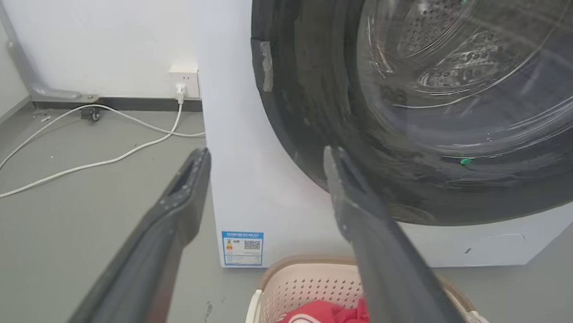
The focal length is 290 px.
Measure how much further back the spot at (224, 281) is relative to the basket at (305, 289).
8.6 cm
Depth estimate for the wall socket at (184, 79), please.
97.8 cm
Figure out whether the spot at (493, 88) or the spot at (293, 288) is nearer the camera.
the spot at (493, 88)
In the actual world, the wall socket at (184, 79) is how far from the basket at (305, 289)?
79.6 cm
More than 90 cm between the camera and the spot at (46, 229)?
no
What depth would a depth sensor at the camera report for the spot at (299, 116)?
29.2 cm
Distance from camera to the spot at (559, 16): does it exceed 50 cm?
no
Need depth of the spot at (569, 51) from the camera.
32.1 cm
